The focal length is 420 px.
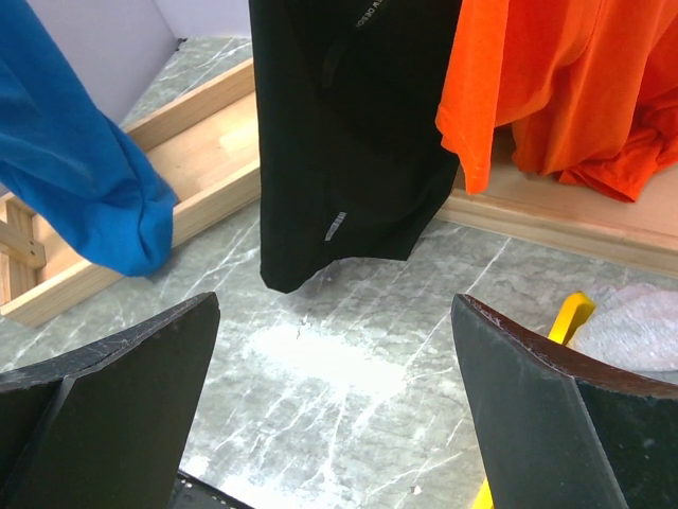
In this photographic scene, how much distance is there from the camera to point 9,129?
42.6 centimetres

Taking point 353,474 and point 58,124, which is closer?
point 353,474

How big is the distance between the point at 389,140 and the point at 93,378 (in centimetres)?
35.2

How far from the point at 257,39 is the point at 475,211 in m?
0.318

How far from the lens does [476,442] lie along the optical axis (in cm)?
39.5

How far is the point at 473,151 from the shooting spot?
0.254 m

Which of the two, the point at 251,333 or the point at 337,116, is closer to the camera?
the point at 337,116

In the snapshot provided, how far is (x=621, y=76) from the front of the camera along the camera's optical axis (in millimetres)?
343

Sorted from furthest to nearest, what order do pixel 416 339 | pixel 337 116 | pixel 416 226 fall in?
pixel 416 226
pixel 416 339
pixel 337 116

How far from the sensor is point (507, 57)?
10.06 inches

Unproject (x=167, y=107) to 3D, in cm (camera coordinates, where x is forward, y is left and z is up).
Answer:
(67.8, 29.4, 23.8)

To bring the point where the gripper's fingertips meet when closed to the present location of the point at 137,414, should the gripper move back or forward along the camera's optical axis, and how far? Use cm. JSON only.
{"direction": "back", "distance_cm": 5.6}

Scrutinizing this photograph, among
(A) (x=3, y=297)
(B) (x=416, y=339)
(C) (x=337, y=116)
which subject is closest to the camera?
(C) (x=337, y=116)

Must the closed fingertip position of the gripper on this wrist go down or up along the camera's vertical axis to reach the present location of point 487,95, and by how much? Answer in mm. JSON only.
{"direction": "up", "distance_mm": 104}

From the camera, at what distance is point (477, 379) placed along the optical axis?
119 mm

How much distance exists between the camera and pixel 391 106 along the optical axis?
1.196 feet

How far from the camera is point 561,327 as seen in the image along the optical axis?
36.9 centimetres

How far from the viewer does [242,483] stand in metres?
0.424

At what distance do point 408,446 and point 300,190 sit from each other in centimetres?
26.8

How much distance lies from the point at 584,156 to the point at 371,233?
246 millimetres

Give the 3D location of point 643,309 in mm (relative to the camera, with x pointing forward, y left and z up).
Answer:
(334, -240, -46)

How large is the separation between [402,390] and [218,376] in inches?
8.44

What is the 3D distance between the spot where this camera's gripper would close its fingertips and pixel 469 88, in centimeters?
15.5

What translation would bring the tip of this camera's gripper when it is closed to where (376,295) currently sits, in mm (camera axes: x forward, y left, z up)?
(342, -40, -32)

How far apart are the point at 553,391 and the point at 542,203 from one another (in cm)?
46.4

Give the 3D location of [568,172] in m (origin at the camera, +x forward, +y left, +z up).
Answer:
(0.485, -0.259, 0.094)

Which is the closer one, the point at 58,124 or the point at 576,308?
the point at 576,308
